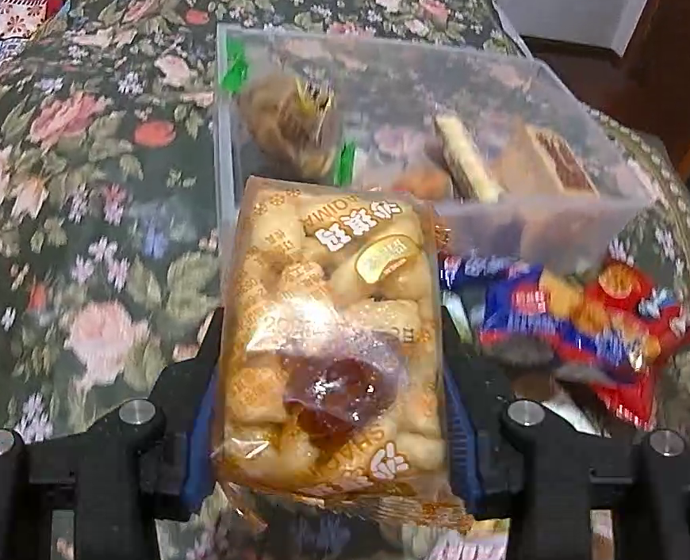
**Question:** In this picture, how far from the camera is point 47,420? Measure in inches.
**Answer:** The camera is 7.2 in from point 47,420.

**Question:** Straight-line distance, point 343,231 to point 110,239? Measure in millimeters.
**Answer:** It comes to 189 mm.

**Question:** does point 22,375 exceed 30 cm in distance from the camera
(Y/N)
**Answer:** N.

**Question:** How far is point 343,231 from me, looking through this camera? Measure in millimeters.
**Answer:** 110 mm or so.

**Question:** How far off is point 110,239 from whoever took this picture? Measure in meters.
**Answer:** 0.248 m, roughly.

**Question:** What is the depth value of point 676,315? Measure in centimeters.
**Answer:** Maybe 25.7 cm.

